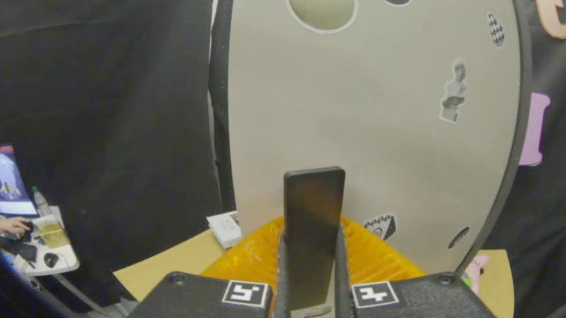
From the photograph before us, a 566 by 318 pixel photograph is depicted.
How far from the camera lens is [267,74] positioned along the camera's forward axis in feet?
0.436

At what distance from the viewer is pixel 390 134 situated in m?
0.155

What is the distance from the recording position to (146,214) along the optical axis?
108.8 centimetres

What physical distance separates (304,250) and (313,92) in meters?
0.106

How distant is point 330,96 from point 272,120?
3.9 cm

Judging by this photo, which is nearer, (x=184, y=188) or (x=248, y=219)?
(x=248, y=219)

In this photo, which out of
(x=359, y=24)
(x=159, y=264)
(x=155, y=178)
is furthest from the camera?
(x=155, y=178)

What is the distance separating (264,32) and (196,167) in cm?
121.9

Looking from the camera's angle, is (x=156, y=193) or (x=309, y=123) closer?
(x=309, y=123)

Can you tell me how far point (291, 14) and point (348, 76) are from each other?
0.190 ft

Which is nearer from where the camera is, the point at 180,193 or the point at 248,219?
the point at 248,219

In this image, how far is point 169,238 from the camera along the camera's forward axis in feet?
3.923

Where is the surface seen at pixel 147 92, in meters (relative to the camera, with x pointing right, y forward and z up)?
(-0.641, 0.987, 0.328)

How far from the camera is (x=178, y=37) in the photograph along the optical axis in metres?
1.005

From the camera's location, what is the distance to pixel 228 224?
79.5 cm

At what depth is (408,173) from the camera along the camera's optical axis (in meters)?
0.168

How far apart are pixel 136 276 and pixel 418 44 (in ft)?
3.057

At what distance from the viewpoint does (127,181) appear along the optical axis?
1.002m

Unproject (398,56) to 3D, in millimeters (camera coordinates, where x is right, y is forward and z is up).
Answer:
(76, 137, 77)

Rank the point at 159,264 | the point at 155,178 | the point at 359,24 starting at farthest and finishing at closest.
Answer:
the point at 155,178 > the point at 159,264 > the point at 359,24

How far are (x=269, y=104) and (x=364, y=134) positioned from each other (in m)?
0.065

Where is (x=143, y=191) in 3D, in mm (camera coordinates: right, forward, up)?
(-688, 1067, -203)

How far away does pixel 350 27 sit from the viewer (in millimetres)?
129
